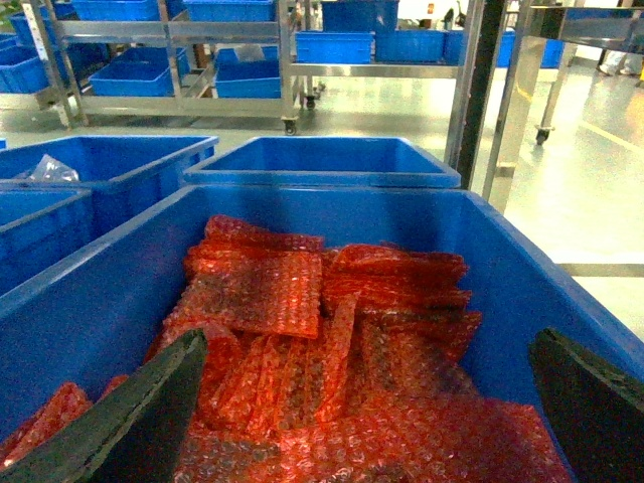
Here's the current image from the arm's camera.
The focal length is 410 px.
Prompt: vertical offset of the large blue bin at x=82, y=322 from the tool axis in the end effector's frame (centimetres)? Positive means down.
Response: 11.6

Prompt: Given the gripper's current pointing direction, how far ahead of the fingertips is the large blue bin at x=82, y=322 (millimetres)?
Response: 140

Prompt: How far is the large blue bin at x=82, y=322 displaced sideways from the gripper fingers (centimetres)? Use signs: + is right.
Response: -18.5

